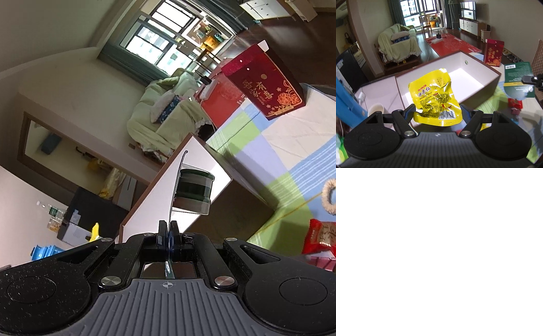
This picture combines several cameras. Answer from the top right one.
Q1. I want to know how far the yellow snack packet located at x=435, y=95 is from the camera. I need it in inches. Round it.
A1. 6 in.

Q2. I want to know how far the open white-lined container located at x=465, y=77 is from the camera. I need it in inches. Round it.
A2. 19 in.

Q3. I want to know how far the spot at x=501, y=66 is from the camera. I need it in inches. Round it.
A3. 20 in.

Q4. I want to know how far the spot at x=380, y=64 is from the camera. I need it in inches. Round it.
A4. 73 in.

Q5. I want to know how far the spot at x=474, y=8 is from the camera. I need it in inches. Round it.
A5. 99 in.

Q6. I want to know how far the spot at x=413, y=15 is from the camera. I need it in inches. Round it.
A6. 150 in.

